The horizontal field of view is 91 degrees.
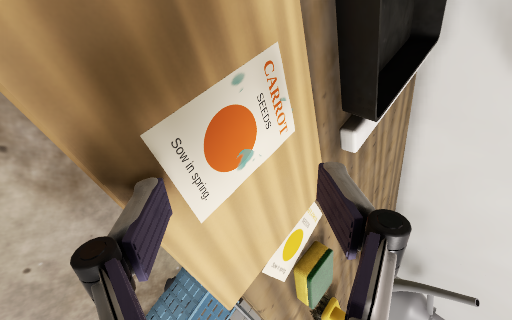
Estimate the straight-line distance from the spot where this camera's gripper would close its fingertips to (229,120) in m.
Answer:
0.058

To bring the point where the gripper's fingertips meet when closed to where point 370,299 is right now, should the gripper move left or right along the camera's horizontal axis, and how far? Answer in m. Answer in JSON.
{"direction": "right", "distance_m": 0.038}

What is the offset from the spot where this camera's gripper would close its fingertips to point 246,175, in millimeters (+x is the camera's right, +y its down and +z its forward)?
(-1, -6, 66)

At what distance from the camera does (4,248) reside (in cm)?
85.0

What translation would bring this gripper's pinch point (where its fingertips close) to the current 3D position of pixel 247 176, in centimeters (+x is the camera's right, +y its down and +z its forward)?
(0.0, -0.5, 6.8)

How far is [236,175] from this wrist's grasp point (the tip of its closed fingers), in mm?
58

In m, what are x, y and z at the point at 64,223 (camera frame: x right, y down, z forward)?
(-0.725, 0.240, 0.959)

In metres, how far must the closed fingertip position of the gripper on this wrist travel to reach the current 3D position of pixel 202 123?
0.052

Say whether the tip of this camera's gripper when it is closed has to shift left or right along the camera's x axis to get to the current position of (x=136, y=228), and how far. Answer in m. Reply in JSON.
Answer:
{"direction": "left", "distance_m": 0.041}

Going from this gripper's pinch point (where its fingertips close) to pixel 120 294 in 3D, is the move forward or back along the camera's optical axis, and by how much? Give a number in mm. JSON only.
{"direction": "back", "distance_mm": 59}

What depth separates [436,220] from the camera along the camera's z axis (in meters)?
0.794

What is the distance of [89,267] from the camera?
8.4cm

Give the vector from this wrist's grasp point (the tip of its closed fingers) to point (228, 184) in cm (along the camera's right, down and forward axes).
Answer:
(-1.4, 0.0, 5.4)

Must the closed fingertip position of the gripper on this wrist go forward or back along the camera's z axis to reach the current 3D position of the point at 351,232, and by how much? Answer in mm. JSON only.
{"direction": "back", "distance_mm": 33}

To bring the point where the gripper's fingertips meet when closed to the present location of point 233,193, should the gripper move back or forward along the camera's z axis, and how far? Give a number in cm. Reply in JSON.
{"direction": "forward", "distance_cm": 6.2}

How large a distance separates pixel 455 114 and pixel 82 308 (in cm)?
152.3

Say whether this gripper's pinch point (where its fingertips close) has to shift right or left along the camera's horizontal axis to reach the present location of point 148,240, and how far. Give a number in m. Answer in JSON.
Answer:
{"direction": "left", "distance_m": 0.039}

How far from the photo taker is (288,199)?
0.264 metres

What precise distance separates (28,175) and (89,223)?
0.290 m

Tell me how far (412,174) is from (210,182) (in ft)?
2.440
